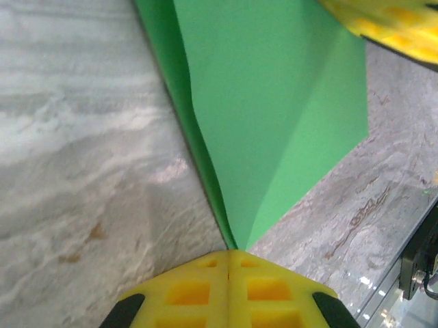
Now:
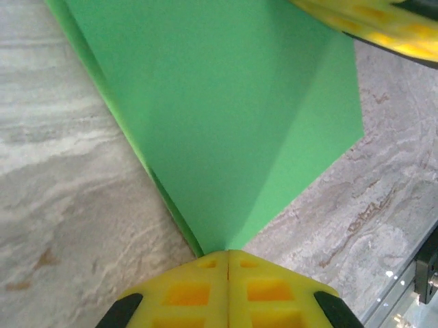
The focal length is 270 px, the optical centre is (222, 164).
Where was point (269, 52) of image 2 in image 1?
[299, 47]
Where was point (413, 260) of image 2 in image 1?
[399, 258]
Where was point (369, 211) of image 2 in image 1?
[368, 207]
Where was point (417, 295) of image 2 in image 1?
[401, 292]
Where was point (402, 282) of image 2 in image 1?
[389, 278]
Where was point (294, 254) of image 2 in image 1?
[305, 244]
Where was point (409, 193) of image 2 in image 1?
[400, 192]
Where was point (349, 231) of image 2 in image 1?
[351, 225]
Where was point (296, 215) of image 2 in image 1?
[310, 206]
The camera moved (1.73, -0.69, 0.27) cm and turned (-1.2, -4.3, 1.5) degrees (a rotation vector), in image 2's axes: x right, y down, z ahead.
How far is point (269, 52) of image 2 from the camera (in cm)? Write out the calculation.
Same point in image 1: (299, 47)
Lens distortion: small
Without the rotation = (299, 47) rotated by (1.2, 4.3, -1.5) degrees = (319, 35)
Shift in x = 319 − 269 = 50 px
Pixels from centre = 319 − 222 = 97 px
Depth = (focal length × move right − pixels from centre × move ahead) ÷ shift = (270 × 1.73 − 97 × 0.27) ÷ 50 = (467.1 − 26.19) ÷ 50 = 440.91 ÷ 50 = 8.8 cm
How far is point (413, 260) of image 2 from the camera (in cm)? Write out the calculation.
Same point in image 1: (399, 258)
Lens distortion: small
Without the rotation = (399, 258) rotated by (1.2, 4.3, -1.5) degrees = (431, 252)
Shift in x = 431 − 413 = 18 px
Pixels from centre = 431 − 222 = 209 px
Depth = (focal length × move right − pixels from centre × move ahead) ÷ shift = (270 × 1.73 − 209 × 0.27) ÷ 18 = (467.1 − 56.43) ÷ 18 = 410.67 ÷ 18 = 22.8 cm
